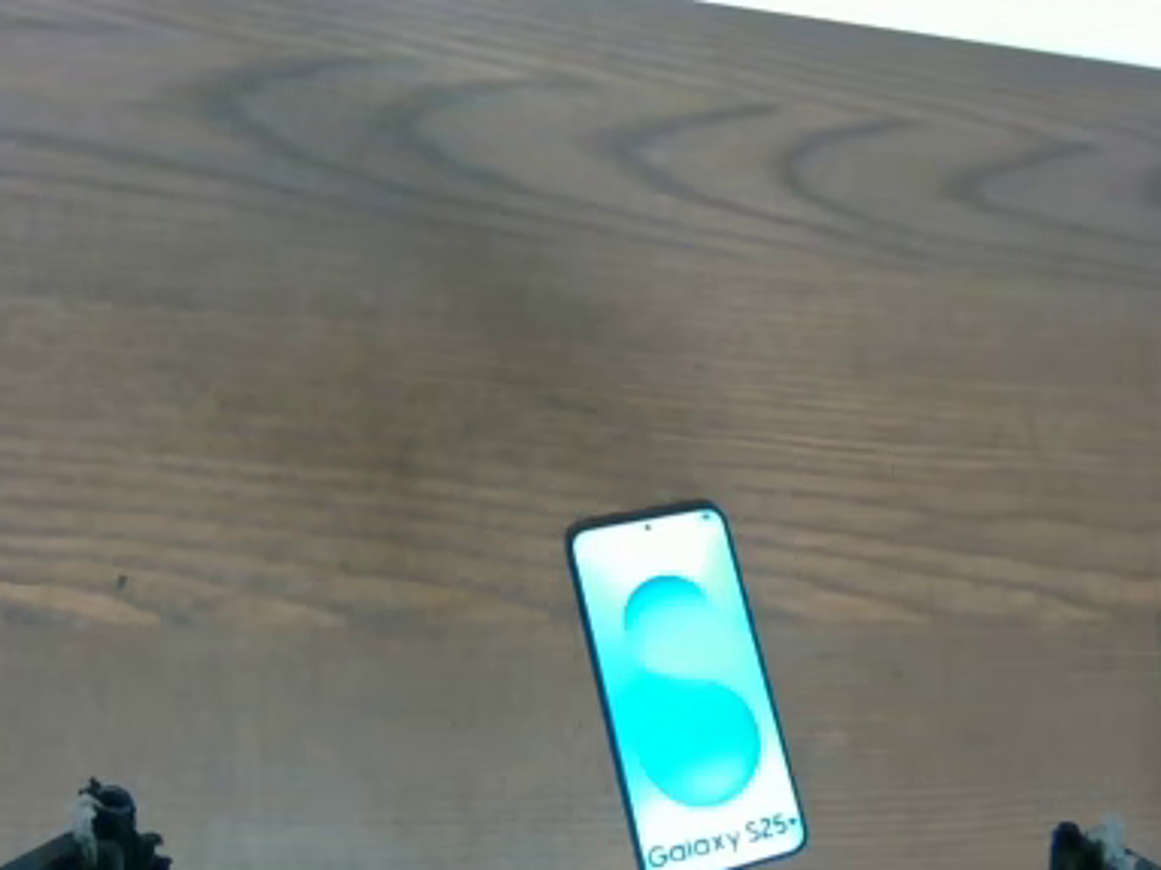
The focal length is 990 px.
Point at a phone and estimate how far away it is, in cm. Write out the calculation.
Pixel: (713, 816)
Edges: (636, 513), (728, 868)
Size in the image = sqrt((728 - 636)^2 + (868 - 513)^2) = 367 px
Physical size ≈ 15.8 cm
Depth = focal length * physical size / size in the image = 990 * 15.8 / 367 = 42.6 cm
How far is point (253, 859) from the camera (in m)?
0.382
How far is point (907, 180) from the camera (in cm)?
54.3
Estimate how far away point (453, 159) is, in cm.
48.4
